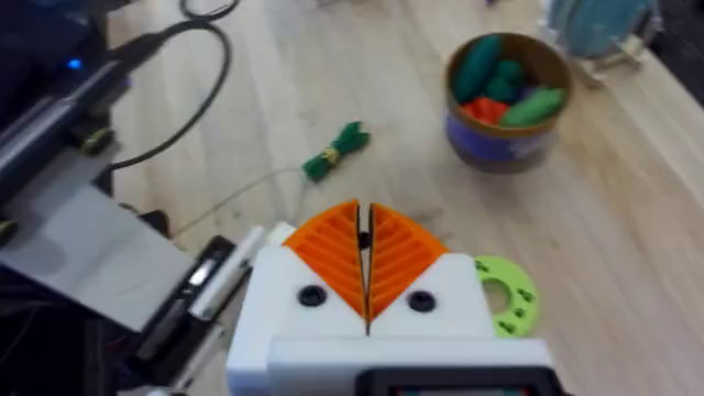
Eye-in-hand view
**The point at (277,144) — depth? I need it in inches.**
Roughly 21.6 inches.

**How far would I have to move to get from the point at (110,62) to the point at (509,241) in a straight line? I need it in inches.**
Roughly 16.3 inches.

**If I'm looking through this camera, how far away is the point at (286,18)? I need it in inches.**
Roughly 26.0 inches.

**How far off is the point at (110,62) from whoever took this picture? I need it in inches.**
Roughly 8.8 inches.

